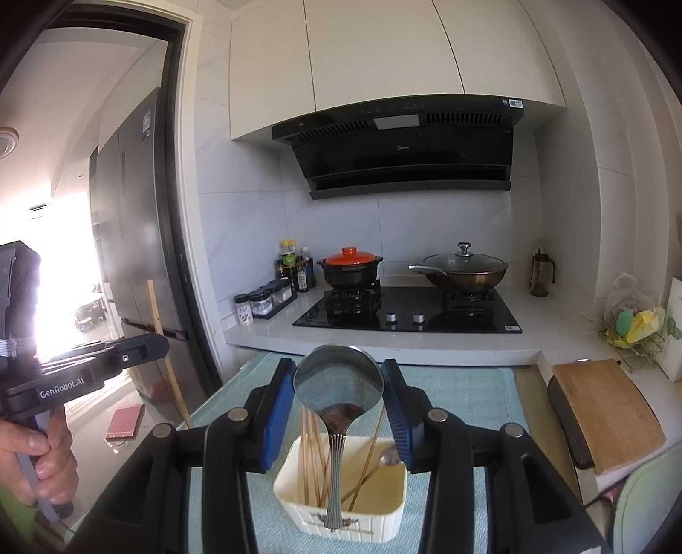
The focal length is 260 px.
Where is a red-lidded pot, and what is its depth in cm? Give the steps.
Location: (351, 266)
Endpoints: (322, 270), (377, 266)
Apparent span = √((377 − 322)² + (270 − 266)²) = 55 px
True span ≈ 20.0 cm
Distance = focal length × true span ÷ apparent span = 260 × 20.0 ÷ 55 = 94.5 cm
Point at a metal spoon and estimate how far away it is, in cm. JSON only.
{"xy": [339, 379], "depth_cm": 10.2}
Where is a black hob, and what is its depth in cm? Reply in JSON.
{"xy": [405, 311], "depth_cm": 89.1}
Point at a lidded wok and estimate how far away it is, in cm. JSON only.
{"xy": [464, 268], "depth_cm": 73.2}
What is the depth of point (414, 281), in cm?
116.6
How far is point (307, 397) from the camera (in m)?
0.101
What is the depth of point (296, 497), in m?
0.294
